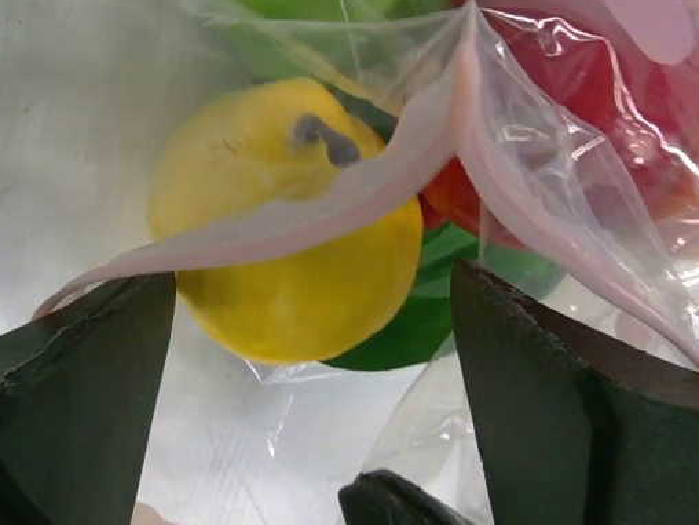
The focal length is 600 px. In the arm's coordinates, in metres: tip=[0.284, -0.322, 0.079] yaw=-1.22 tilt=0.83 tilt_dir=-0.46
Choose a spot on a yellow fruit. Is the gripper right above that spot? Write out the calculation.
Yellow fruit: pixel (306, 302)
Where the gripper would land: (301, 275)
Offset right in the picture ≈ -0.010 m
Offset up in the picture ≈ 0.002 m
Picture right, in the arm's axes = (cos(yaw), sin(yaw)) = (cos(-1.22), sin(-1.22)) = (0.344, -0.939)
Picture up, in the arm's axes = (-sin(yaw), cos(yaw)) = (0.939, 0.344)
Move = offset right × picture right + offset up × picture up = -0.010 × (0.344, -0.939) + 0.002 × (0.939, 0.344) = (-0.002, 0.010) m
Goal = tip + move = (0.284, -0.322) + (-0.002, 0.010) = (0.282, -0.312) m
Length of the move = √((-0.002)² + 0.010²) = 0.010 m
Lined up (within 0.02 m)? 0.010 < 0.02, so yes
